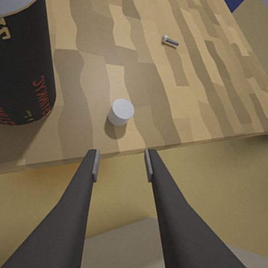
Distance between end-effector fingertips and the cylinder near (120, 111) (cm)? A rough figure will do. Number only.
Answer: 7
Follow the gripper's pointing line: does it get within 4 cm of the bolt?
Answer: no
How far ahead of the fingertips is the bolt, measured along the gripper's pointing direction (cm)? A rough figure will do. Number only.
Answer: 24
